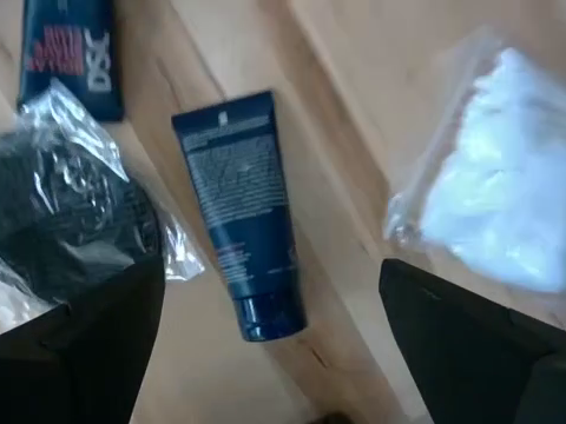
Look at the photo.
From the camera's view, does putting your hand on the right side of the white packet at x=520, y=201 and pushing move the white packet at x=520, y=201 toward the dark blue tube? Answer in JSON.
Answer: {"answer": "yes"}
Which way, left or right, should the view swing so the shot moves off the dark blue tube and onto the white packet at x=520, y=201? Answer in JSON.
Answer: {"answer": "right"}
